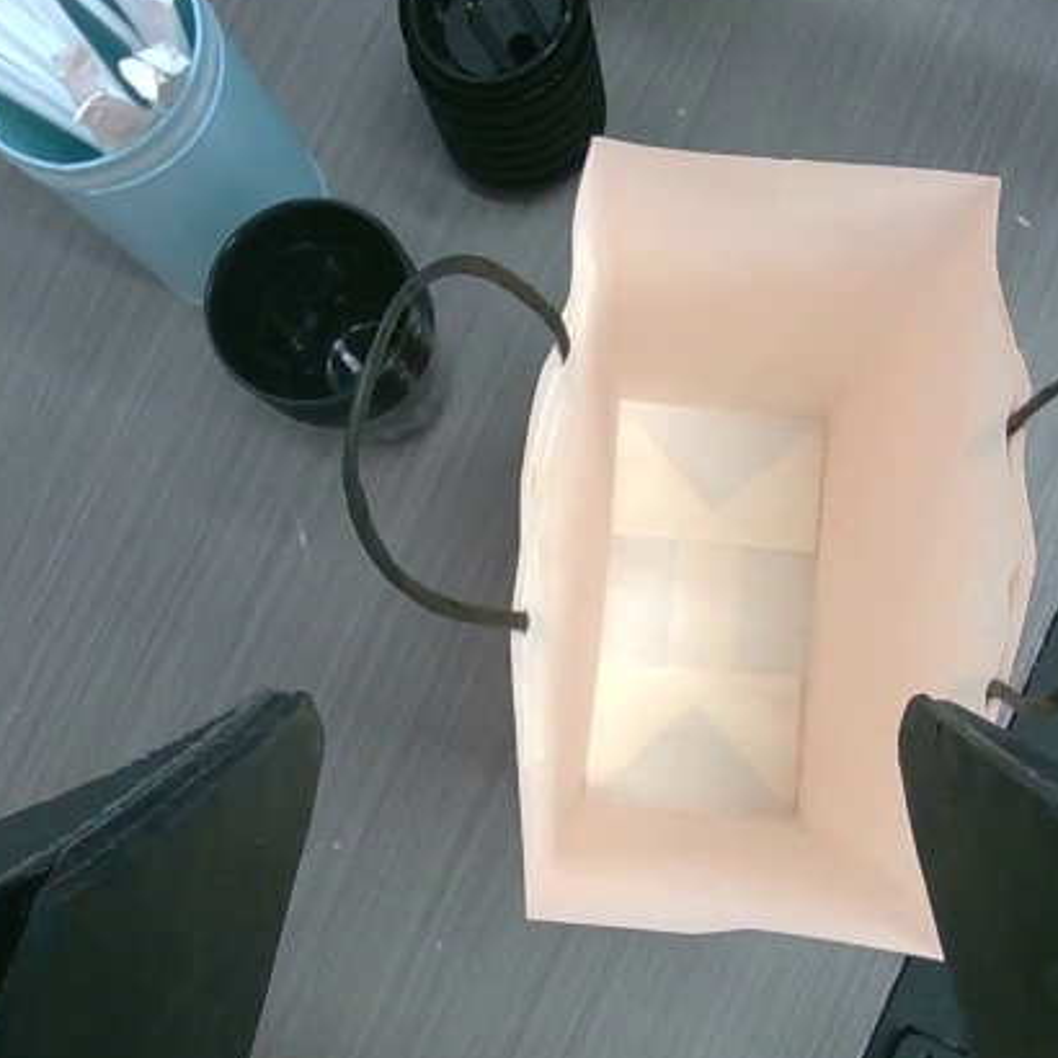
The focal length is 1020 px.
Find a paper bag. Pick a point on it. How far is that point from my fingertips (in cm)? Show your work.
Where the fingertips would meet: at (606, 710), depth ~ 14.9 cm
Paper bag: at (938, 478), depth ~ 31.1 cm
Ahead = object depth - fingertip depth = 31.1 - 14.9 = 16.2 cm
Right of the fingertips ~ 9.8 cm
Down from the fingertips ~ -5.1 cm
Total distance = sqrt(ahead**2 + right**2 + down**2) = sqrt(16.2**2 + 9.8**2 + (-5.1)**2) = 19.6 cm
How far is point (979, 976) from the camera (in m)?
0.118
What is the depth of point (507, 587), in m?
0.532
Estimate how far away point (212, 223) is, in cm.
46.8
